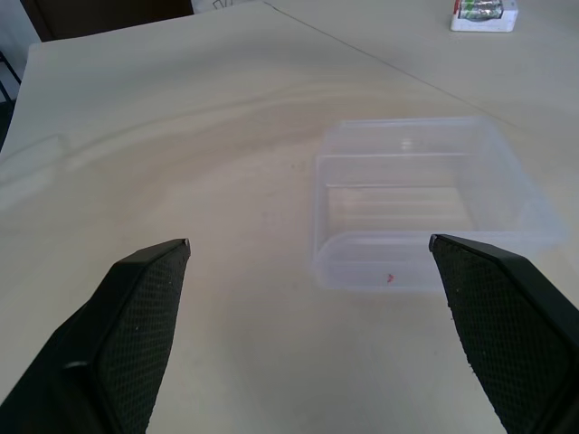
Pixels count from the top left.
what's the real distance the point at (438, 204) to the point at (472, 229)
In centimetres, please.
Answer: About 2.7cm
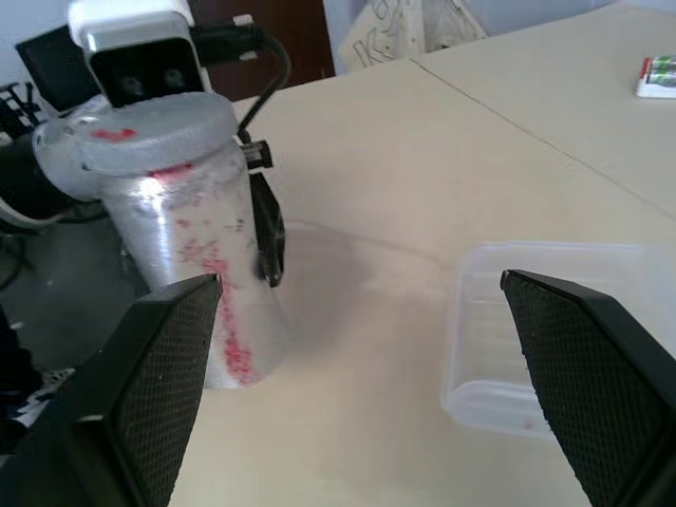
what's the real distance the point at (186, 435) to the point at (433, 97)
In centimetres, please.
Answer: About 53.5cm
